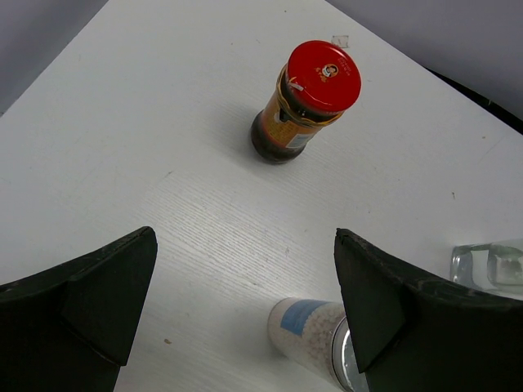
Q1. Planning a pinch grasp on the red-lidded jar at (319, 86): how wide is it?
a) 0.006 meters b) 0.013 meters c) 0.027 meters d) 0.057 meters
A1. d

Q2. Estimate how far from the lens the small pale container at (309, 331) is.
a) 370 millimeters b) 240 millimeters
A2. b

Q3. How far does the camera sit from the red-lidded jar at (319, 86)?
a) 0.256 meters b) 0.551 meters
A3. a

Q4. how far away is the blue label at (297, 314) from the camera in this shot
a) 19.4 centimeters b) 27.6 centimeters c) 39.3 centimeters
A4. b

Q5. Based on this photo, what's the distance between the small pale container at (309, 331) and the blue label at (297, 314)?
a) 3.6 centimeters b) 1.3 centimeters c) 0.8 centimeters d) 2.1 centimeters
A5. a

